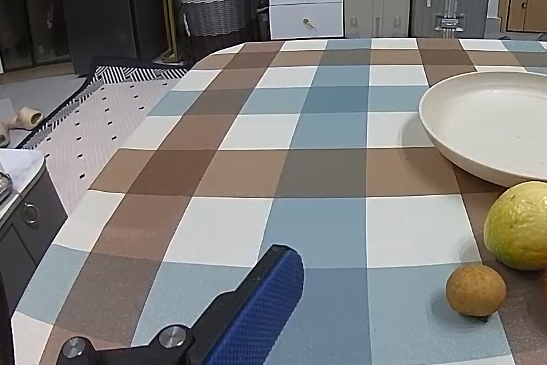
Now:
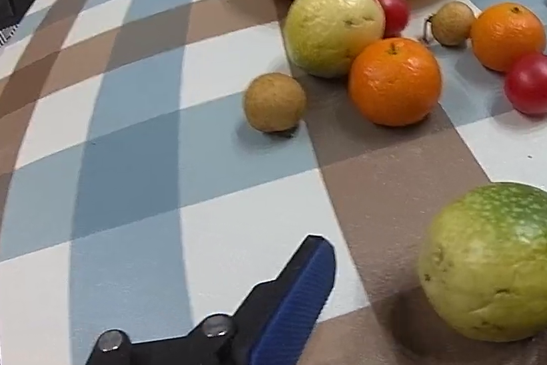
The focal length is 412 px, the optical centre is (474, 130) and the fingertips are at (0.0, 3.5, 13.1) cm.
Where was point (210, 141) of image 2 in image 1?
[402, 308]
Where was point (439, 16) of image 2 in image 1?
out of view
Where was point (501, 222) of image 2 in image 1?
out of view
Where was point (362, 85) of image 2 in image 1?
out of view
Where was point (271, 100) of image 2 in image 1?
[481, 293]
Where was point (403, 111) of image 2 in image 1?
out of view
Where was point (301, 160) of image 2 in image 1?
[496, 345]
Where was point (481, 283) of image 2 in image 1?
out of view
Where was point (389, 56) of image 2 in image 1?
out of view
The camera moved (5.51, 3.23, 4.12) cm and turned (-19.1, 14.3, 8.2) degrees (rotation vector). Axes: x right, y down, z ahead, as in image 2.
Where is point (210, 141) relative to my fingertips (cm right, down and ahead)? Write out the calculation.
Match in image 1: (402, 308)
Lens distortion: too large to triangulate
Depth ≈ 19.3 cm
Right of the camera ≈ -14.5 cm
Down from the camera ≈ 0.6 cm
From the fingertips = (right, down, depth) - fingertips = (-14.5, 0.6, 19.3) - (0.0, 3.5, 13.1) = (-14.5, -2.9, 6.2) cm
Between the fingers? no
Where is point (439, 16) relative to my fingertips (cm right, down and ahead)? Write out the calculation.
Match in image 1: out of view, so can't triangulate
Depth ≈ 26.9 cm
Right of the camera ≈ -2.3 cm
Down from the camera ≈ -7.7 cm
From the fingertips = (right, down, depth) - fingertips = (-2.3, -7.7, 26.9) - (0.0, 3.5, 13.1) = (-2.3, -11.2, 13.8) cm
Between the fingers? no
